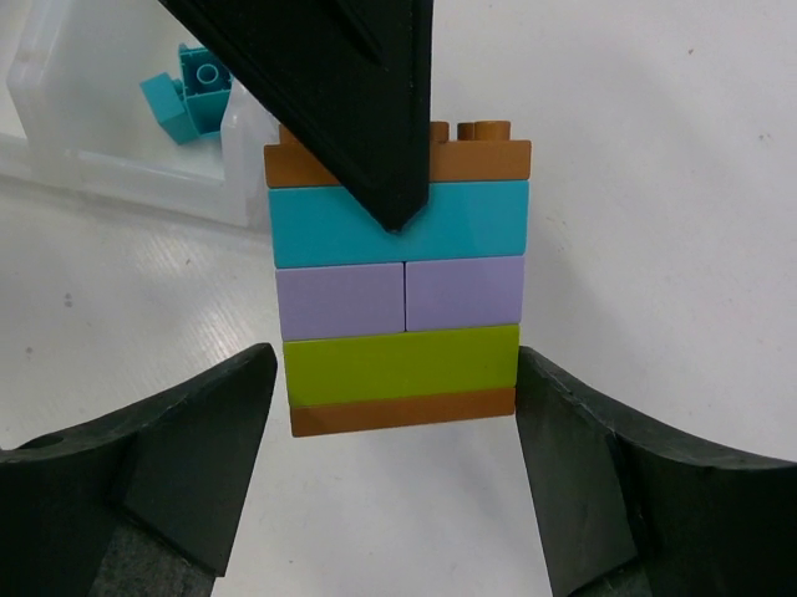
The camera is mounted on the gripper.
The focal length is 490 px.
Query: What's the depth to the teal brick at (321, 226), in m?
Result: 0.114 m.
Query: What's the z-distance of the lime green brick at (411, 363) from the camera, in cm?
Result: 12.9 cm.
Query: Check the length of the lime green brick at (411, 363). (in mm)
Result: 61 mm.
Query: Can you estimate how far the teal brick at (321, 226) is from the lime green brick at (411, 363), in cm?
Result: 4.3 cm.
